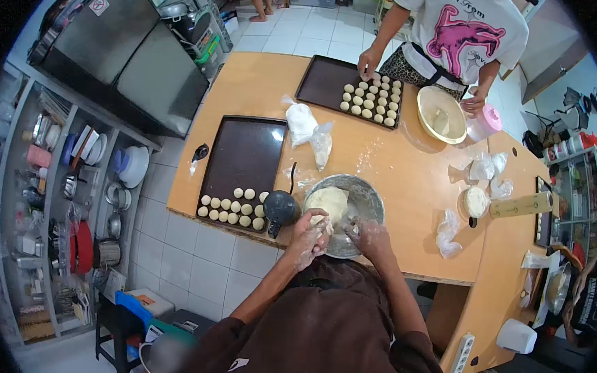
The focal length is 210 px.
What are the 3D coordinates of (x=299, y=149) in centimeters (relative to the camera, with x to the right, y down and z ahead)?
(0.4, -11.7, 67.1)

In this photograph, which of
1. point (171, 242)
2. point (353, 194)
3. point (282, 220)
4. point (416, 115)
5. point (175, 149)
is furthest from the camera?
point (175, 149)

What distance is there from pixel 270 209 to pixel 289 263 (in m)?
0.16

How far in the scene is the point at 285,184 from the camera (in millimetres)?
646

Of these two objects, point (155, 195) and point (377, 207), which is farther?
point (155, 195)

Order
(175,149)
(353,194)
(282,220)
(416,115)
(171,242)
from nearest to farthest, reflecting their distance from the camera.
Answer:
(282,220), (353,194), (416,115), (171,242), (175,149)

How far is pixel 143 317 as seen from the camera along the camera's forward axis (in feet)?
3.04

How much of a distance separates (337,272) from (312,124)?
445 mm

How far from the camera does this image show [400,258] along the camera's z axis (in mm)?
601

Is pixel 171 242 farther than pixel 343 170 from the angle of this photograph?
Yes

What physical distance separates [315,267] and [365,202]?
0.24 m

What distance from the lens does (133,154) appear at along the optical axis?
126.6 centimetres

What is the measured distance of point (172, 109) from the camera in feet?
4.76

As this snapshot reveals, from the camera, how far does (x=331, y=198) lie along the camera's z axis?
0.57 m

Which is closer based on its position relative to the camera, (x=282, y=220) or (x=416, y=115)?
(x=282, y=220)

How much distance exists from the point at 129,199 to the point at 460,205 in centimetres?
204.9

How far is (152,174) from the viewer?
146.0cm

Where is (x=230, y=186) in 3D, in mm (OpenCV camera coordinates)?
(-217, -3, 656)

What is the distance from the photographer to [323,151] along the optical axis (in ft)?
2.08

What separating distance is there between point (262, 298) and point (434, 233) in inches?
22.80

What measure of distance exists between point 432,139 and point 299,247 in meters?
0.62

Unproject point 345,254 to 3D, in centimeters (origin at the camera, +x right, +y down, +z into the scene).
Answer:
(12.9, 18.3, 54.8)

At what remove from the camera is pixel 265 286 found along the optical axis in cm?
39.3
